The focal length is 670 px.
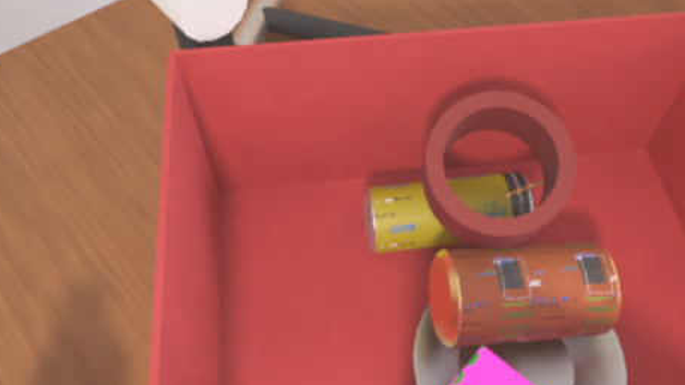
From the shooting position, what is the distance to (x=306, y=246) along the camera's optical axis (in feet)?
1.844

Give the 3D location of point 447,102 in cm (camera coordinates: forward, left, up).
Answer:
(52.2, -8.3, 7.1)

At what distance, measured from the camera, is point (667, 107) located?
556mm

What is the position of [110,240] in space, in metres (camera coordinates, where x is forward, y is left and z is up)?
(0.575, 0.187, -0.038)

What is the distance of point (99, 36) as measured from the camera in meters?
0.703

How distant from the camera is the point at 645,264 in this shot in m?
0.542

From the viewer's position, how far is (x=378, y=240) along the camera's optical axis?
0.521 m

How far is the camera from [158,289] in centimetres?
36.2

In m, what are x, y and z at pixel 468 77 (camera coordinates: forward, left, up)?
(0.499, -0.096, 0.087)

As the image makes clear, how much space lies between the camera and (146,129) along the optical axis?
63.7cm

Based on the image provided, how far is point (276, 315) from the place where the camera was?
531 millimetres

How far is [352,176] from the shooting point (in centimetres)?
59.4
